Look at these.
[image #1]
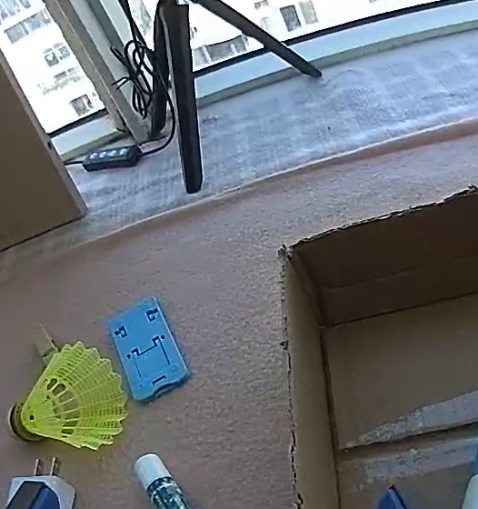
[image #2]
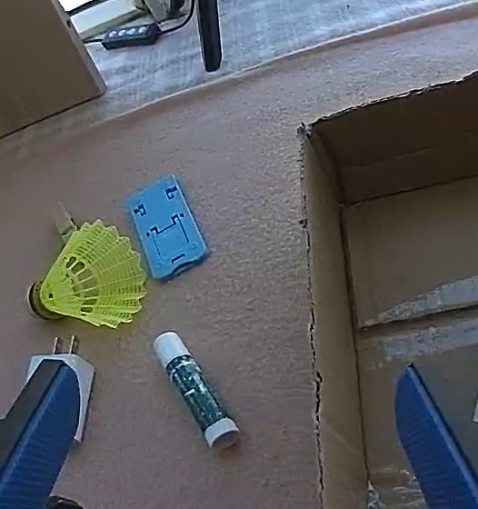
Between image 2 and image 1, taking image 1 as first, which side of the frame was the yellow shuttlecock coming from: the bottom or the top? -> the bottom
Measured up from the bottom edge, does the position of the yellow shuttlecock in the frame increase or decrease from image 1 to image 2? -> increase
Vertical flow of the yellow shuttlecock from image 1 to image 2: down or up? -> up
